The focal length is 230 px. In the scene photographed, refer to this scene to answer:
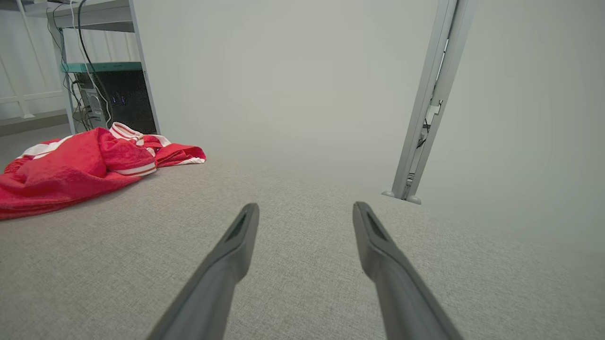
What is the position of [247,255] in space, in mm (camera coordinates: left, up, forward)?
(20, -31, 85)

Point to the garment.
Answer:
(80, 168)

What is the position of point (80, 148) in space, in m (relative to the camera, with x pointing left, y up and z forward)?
(0.335, 0.035, 0.339)

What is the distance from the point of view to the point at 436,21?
18.98 inches

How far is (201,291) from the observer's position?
0.211 feet

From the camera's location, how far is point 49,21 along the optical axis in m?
1.043

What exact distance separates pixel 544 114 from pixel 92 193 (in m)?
0.827

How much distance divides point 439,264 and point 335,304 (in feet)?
0.442

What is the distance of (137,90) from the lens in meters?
1.363

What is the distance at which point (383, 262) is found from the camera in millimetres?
75

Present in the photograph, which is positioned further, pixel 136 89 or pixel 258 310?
pixel 136 89

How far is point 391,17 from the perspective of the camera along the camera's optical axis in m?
0.513

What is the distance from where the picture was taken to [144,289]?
8.14 inches

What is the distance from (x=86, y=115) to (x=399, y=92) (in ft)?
4.991

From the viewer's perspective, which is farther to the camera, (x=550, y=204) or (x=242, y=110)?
(x=242, y=110)

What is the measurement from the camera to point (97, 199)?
0.329 meters

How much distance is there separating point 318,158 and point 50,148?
0.606 m

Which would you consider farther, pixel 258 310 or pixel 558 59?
pixel 558 59
